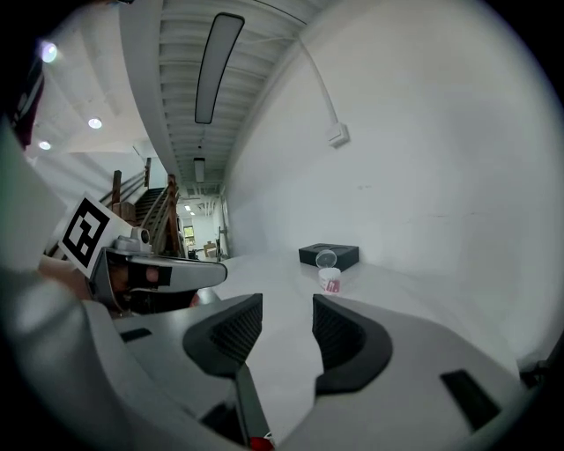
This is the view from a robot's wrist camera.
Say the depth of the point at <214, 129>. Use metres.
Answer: Roughly 1.71 metres from the viewpoint.
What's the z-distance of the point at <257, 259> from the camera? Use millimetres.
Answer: The depth is 802 millimetres.
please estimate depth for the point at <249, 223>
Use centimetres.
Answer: Its depth is about 170 centimetres.
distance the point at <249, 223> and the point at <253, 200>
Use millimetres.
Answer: Somewhere around 337 millimetres.
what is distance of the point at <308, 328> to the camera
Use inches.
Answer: It's 9 inches away.
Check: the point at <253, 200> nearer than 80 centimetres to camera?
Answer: no
